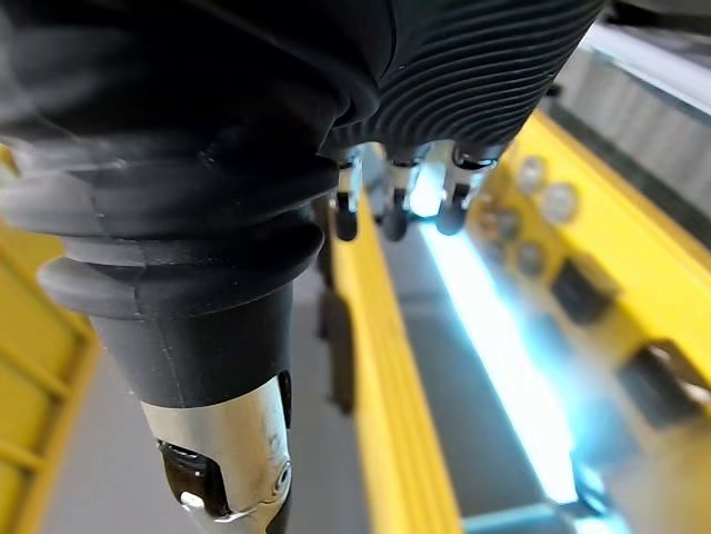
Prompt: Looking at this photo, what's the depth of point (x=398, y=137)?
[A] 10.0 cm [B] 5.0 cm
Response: [A]

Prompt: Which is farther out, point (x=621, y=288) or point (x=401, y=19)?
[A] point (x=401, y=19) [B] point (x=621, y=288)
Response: [B]

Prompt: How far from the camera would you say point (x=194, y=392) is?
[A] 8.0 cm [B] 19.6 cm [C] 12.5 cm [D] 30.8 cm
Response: [A]

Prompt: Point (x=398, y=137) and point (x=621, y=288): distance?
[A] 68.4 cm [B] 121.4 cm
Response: [A]

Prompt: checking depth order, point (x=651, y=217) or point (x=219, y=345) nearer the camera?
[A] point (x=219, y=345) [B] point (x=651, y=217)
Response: [A]

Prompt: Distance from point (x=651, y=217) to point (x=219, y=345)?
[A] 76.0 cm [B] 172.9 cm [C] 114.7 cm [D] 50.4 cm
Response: [A]

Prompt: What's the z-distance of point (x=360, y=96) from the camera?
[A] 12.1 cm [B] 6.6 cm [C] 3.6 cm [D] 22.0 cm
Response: [B]

